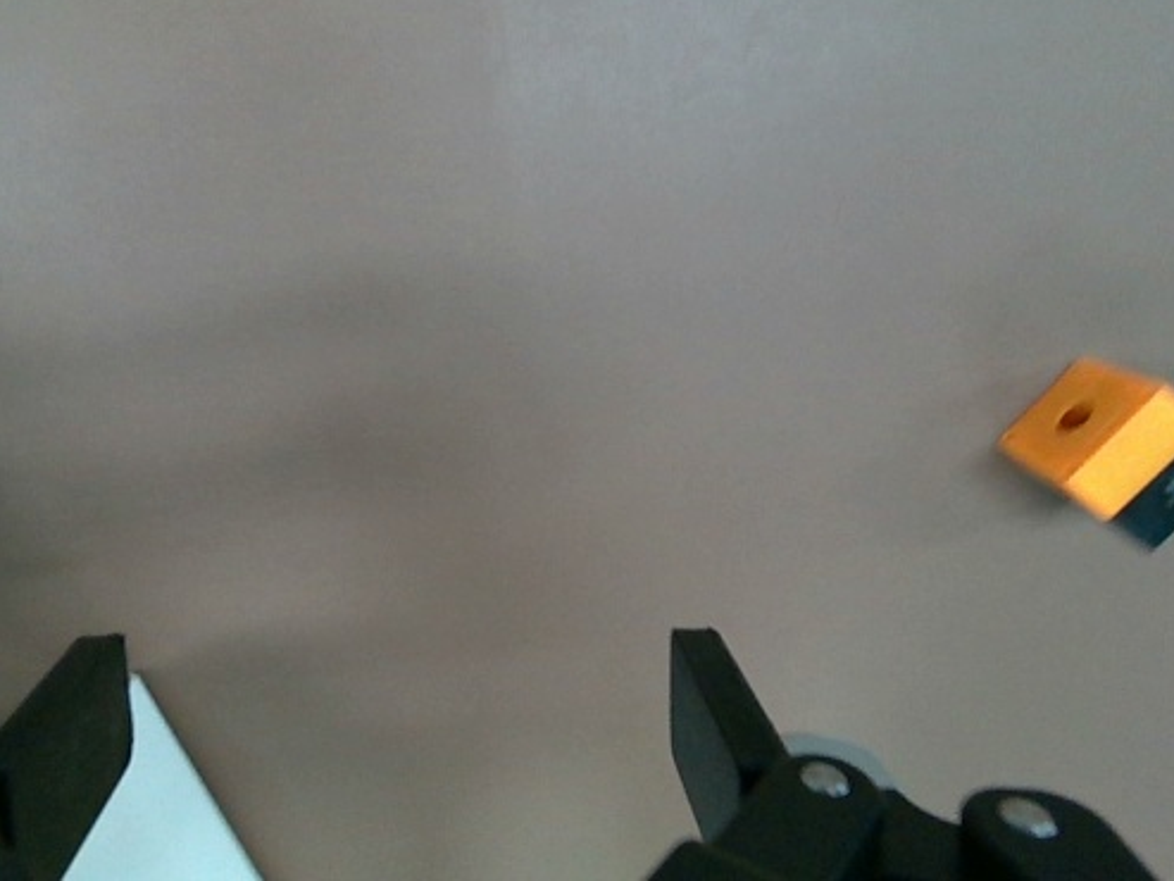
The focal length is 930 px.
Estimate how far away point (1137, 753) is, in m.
0.606
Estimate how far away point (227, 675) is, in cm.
63.0
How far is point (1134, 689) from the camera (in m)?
0.598
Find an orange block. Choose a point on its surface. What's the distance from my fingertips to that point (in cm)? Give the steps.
Where the fingertips would meet: at (399, 648), depth ≈ 16.4 cm
Orange block: at (1108, 427), depth ≈ 50.4 cm
Ahead = object depth − fingertip depth = 50.4 − 16.4 = 34.0 cm
Right of the fingertips ≈ 36.8 cm
Down from the fingertips ≈ 0.3 cm
Total distance = √(ahead² + right² + down²) = √(34.0² + 36.8² + 0.3²) = 50.1 cm
